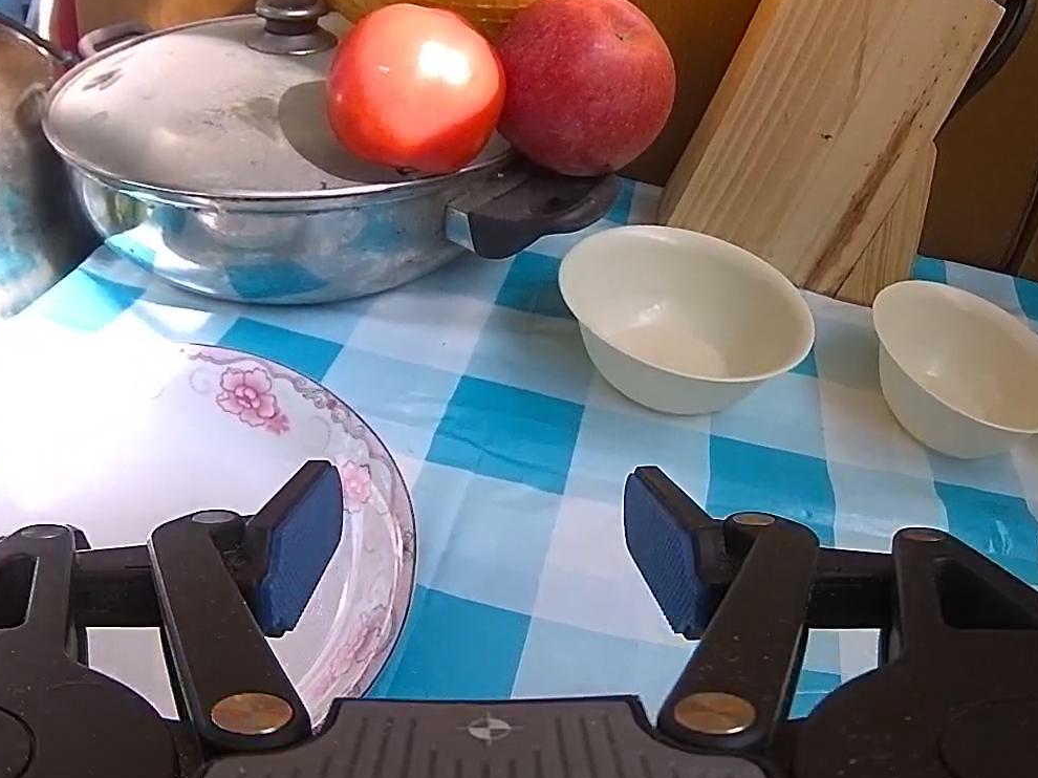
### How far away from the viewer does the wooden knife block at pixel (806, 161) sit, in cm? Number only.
39.5

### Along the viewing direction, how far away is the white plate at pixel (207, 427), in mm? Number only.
280

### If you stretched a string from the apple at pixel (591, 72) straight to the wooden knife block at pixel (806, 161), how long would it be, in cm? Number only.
15.8

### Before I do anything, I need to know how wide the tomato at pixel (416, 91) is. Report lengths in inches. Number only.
2.7

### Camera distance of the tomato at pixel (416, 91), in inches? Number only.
10.9

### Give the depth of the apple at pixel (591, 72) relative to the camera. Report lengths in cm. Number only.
30.7

